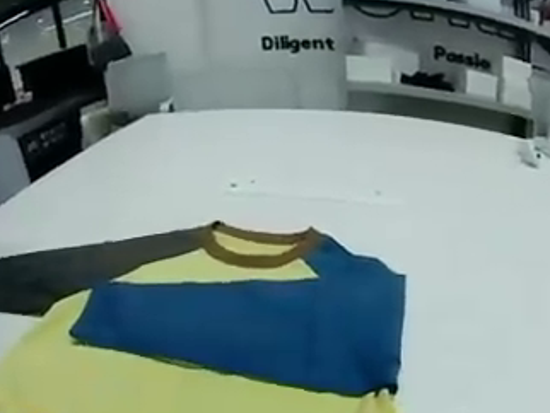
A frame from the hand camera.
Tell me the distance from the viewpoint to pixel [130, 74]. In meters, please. approximately 2.205 meters
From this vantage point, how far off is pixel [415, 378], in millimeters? approximately 254 millimeters
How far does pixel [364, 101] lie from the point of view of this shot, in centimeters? approximately 247.7 centimeters
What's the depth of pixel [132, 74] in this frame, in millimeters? approximately 2205 millimeters
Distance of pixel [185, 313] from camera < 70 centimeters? yes
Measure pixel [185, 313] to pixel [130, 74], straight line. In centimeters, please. approximately 231.3 centimeters
